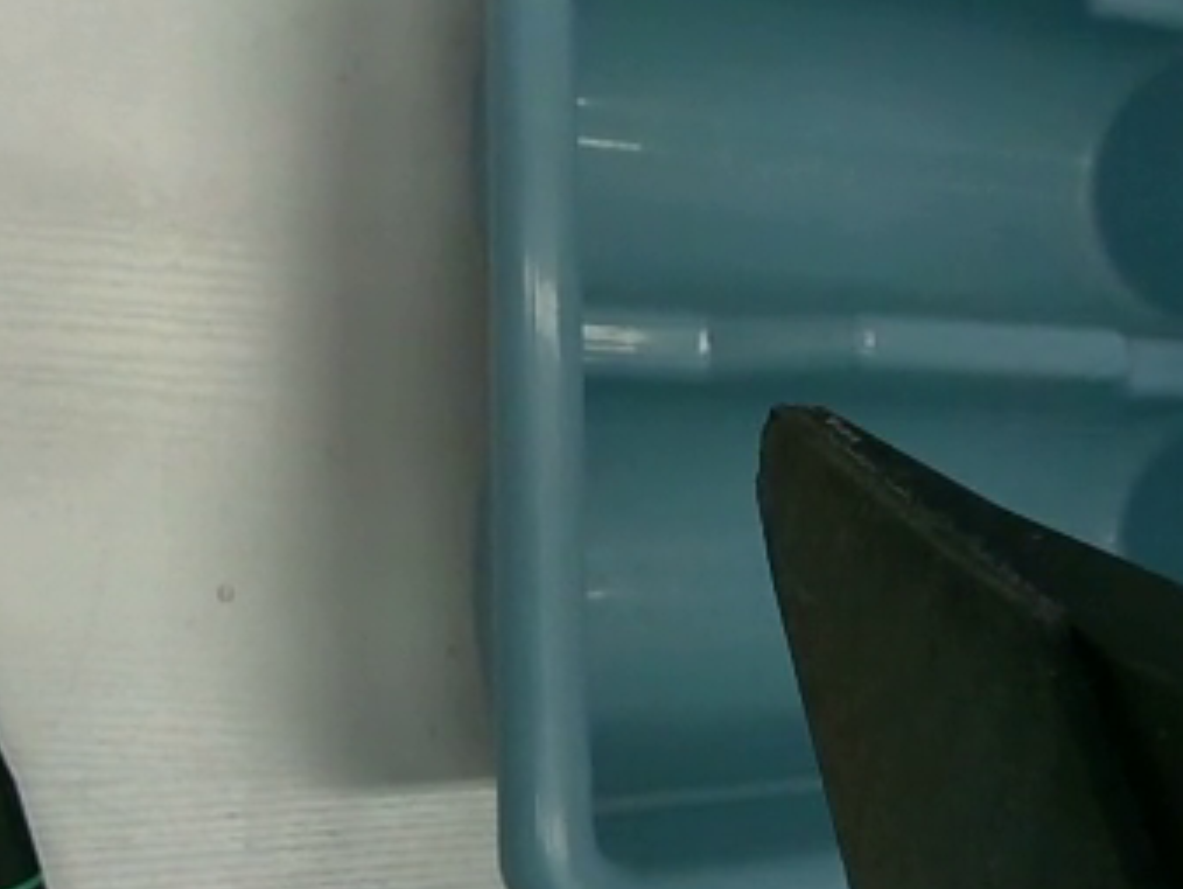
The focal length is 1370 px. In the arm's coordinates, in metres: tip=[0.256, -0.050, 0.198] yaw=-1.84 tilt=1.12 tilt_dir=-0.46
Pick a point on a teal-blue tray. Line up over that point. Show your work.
Teal-blue tray: pixel (1030, 183)
Where the gripper would land: (74, 504)
Offset right in the image ≈ 0.308 m
Offset up in the image ≈ 0.108 m
Image right, in the arm's axes = (cos(yaw), sin(yaw)) = (cos(-1.84), sin(-1.84)) = (-0.266, -0.964)
Image up, in the arm's axes = (-sin(yaw), cos(yaw)) = (0.964, -0.266)
Move = offset right × image right + offset up × image up = 0.308 × (-0.266, -0.964) + 0.108 × (0.964, -0.266) = (0.022, -0.326) m
Target = tip + move = (0.256, -0.050) + (0.022, -0.326) = (0.278, -0.376) m
Distance to move = √(0.022² + (-0.326)²) = 0.327 m
Already lined up (within 0.02 m)? 0.327 ≥ 0.02, so no
